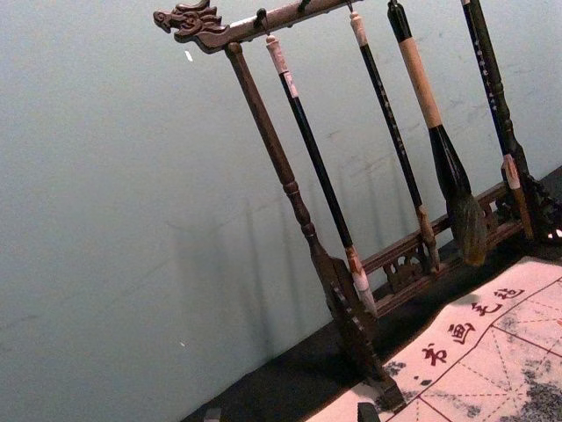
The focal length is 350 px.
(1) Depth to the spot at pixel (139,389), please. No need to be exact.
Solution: 37 centimeters.
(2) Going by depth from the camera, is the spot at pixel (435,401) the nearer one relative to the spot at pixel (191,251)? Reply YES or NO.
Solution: YES.
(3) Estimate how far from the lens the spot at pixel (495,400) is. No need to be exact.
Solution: 21 centimeters.
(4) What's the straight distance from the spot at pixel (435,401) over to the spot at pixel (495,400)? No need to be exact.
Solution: 3 centimeters.
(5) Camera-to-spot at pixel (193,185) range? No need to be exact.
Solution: 37 centimeters.
